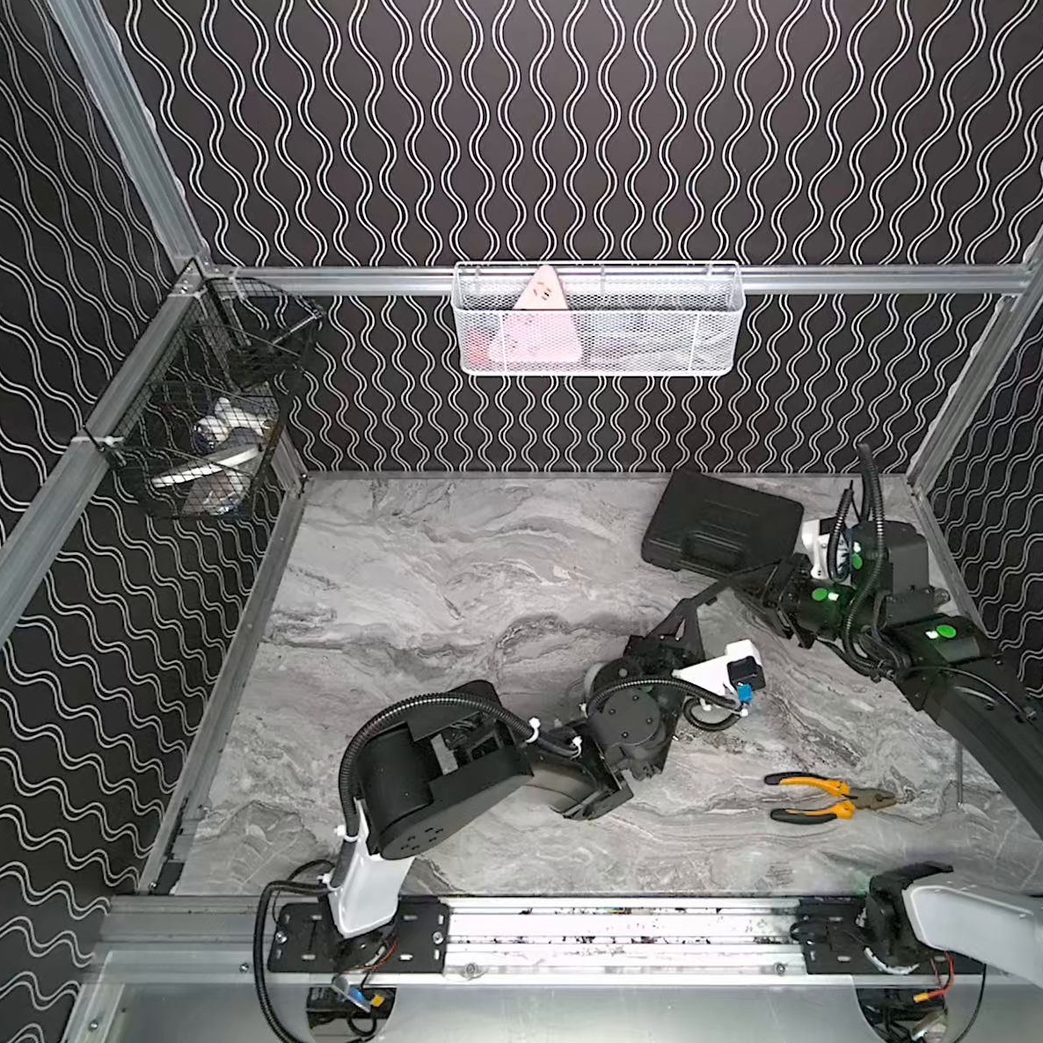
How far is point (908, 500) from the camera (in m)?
1.206
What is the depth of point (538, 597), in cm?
106.3
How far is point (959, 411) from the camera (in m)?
1.115
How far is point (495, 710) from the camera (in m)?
0.536
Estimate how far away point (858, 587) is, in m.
0.635
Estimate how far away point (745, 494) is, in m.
1.149
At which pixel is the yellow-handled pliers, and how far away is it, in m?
(850, 797), 0.863 m
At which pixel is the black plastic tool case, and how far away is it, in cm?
(701, 524), 109.0 cm
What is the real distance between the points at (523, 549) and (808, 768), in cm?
55.4
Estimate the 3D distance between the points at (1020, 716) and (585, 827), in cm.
52.3
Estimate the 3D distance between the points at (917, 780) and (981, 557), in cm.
42.4
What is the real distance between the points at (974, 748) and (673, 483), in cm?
69.4
